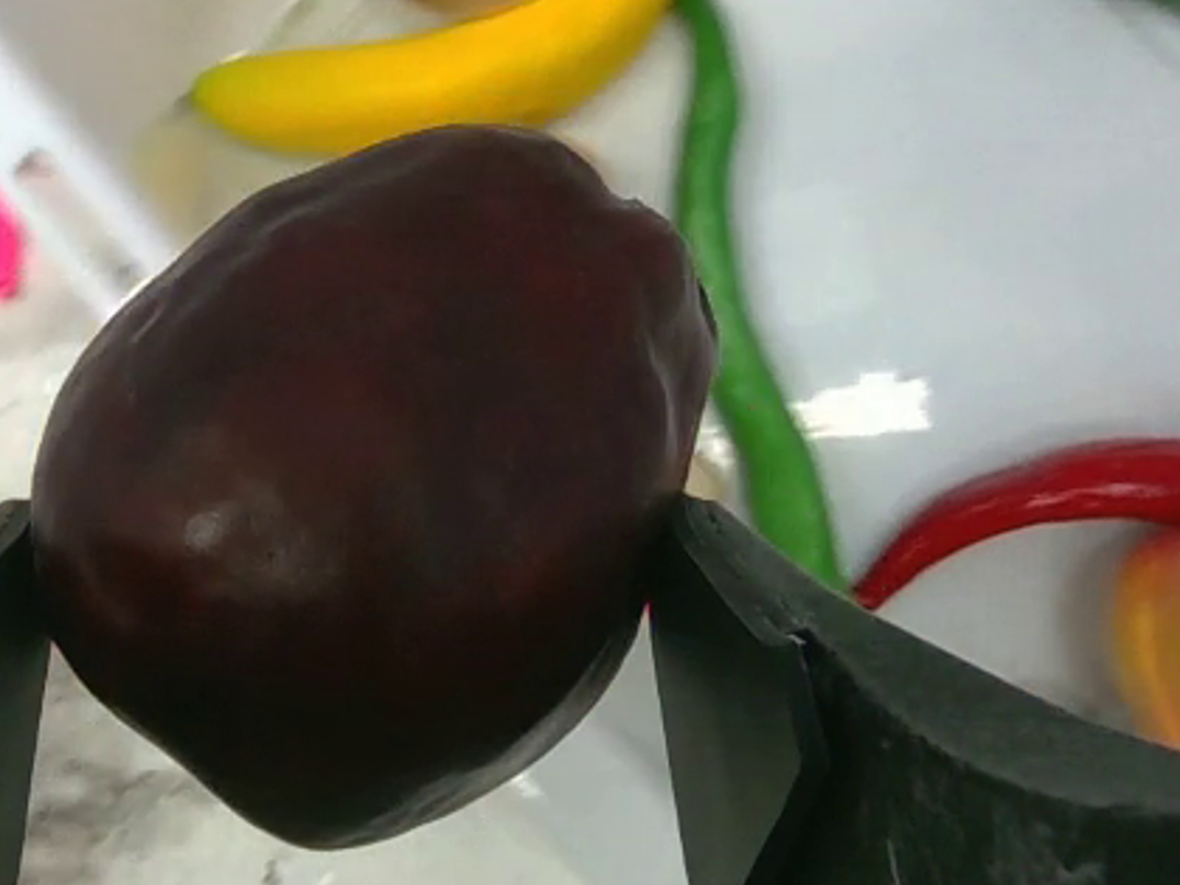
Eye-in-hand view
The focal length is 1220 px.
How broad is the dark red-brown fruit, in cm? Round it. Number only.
6

